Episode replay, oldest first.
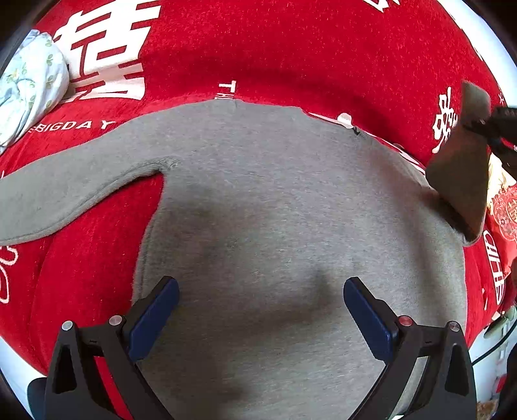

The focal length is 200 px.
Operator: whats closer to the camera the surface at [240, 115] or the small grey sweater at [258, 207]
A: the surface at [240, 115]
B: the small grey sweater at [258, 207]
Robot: B
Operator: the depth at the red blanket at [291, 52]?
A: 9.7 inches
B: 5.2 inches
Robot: A
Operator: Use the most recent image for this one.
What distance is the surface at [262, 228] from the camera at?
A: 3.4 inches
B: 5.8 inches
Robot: B
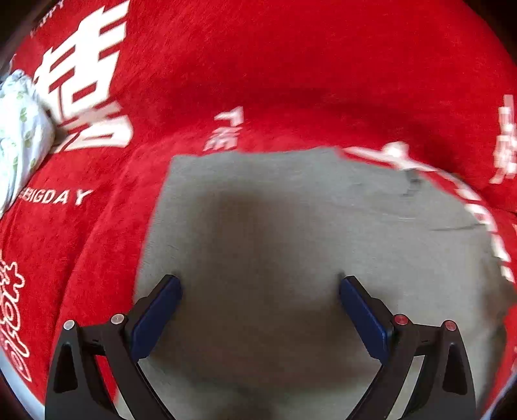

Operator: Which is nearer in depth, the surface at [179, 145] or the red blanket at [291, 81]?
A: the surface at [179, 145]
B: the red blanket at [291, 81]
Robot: B
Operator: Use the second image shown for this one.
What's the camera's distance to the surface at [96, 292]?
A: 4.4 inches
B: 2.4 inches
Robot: A
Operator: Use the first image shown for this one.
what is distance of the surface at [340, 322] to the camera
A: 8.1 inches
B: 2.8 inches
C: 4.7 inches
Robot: C
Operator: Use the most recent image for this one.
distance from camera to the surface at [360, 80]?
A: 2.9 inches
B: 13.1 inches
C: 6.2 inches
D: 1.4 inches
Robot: C
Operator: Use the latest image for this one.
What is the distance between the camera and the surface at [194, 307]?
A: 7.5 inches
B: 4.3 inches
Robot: B
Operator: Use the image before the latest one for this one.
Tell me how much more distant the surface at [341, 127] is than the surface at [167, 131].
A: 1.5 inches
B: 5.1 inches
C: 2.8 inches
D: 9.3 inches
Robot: B
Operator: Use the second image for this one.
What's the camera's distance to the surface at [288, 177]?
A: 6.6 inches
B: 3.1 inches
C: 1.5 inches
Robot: A
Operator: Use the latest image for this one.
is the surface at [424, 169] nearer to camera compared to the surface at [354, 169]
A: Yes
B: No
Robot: B
